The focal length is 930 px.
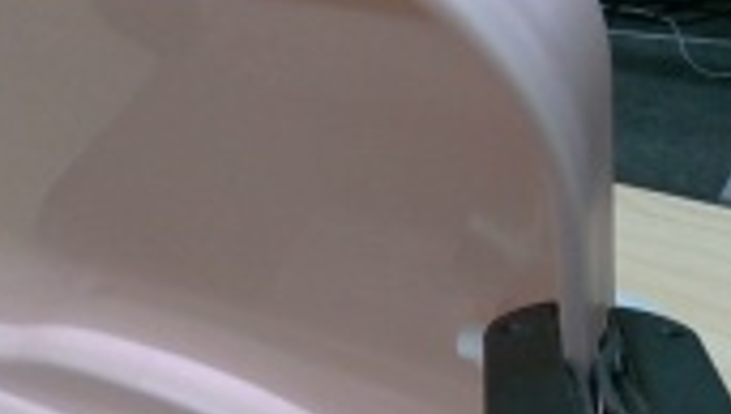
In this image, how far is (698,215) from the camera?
1.591 feet

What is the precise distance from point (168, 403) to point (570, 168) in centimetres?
13.8

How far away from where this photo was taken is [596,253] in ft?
0.297

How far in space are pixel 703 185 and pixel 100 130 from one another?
4.894 feet

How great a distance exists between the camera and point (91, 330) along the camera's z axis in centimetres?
21.5

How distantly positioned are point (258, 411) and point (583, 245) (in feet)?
0.388

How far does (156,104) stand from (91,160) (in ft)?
0.093

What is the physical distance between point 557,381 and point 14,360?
0.167 m

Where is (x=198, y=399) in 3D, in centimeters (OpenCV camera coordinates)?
(-3.4, 4.0, 19.7)

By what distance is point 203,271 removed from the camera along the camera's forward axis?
0.609 feet

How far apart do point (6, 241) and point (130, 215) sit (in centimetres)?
4.0

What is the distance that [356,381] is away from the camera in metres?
0.178

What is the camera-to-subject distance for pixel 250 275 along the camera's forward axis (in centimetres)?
18.0

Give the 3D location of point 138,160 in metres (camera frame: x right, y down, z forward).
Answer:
(-0.040, -0.008, 0.176)

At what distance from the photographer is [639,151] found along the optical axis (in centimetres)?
163.4

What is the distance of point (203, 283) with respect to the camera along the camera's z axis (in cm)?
18.8

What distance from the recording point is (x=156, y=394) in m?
0.201

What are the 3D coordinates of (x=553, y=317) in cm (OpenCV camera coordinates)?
(2.3, 1.3, 11.0)
